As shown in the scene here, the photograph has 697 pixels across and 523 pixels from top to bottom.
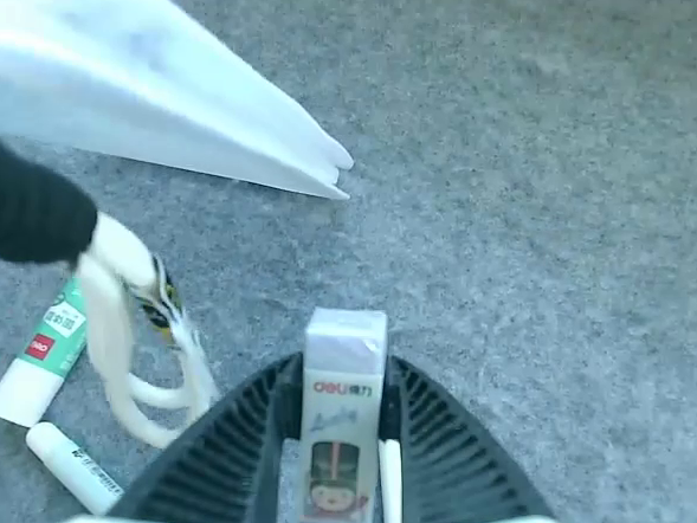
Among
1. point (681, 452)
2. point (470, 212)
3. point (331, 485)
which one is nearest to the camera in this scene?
point (331, 485)

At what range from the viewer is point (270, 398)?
4.42 inches

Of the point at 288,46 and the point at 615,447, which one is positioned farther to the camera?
the point at 288,46

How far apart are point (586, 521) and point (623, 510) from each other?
1.5cm

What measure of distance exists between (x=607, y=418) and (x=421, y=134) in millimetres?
161

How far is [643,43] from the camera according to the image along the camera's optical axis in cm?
30.4

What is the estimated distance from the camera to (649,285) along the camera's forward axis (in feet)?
0.767

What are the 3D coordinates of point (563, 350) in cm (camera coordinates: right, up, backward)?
(9.1, -3.8, -22.2)

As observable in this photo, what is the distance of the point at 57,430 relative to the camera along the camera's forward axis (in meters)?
0.214

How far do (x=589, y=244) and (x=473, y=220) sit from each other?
54 millimetres

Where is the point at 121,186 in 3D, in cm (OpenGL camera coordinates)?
(-11.4, 3.8, -27.5)

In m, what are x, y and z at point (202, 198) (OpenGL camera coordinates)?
(-0.072, 0.031, -0.270)

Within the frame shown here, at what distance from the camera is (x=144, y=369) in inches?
9.09

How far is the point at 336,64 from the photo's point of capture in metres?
0.306

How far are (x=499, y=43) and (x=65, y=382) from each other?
0.283 meters

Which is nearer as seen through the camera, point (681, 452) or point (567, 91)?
point (681, 452)

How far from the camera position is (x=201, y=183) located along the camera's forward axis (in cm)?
27.3

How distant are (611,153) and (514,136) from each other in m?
0.049

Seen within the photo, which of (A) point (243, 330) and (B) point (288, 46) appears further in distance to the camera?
(B) point (288, 46)

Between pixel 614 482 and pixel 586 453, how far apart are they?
0.014 m

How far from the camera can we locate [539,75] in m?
0.295

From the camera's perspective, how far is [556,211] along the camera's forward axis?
25.4cm

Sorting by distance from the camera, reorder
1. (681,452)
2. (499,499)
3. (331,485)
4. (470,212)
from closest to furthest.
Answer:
(499,499), (331,485), (681,452), (470,212)
